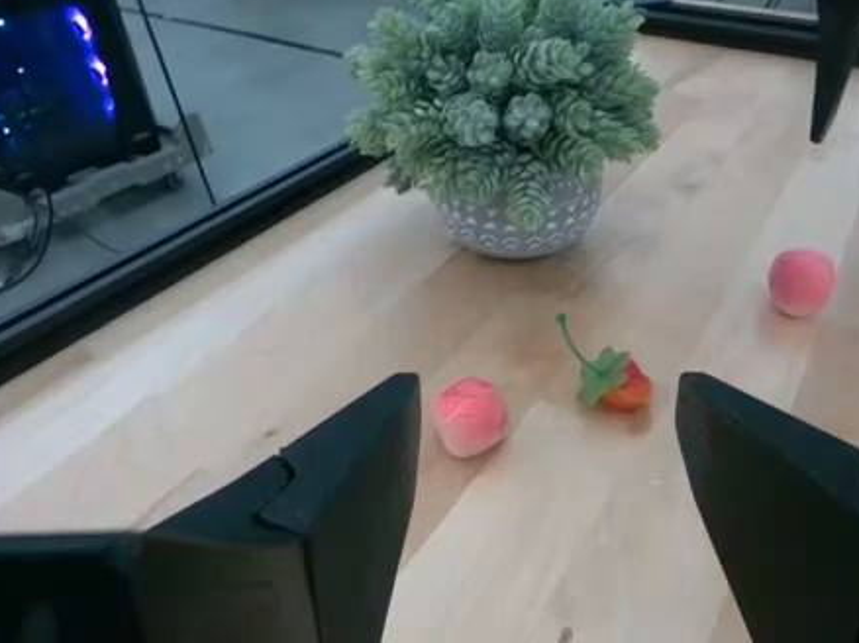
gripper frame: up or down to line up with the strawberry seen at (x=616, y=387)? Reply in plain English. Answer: To aim directly at the strawberry seen at (x=616, y=387), the end effector must shift, in its own frame, down.
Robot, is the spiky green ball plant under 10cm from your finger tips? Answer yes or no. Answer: No.
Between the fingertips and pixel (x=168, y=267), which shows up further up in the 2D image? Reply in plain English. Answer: Pixel (x=168, y=267) is further up in the 2D image.
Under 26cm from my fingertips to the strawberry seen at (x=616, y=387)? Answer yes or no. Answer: Yes.
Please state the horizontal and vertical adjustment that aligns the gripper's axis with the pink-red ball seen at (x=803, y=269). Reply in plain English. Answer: Aligning the claw with the pink-red ball seen at (x=803, y=269) in the tool frame takes 13.4cm to the right and 3.5cm down.
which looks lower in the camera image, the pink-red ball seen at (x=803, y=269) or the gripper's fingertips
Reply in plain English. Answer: The gripper's fingertips are lower in the camera image.
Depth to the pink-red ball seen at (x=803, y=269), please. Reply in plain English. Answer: The distance from the camera to the pink-red ball seen at (x=803, y=269) is 29.9cm.
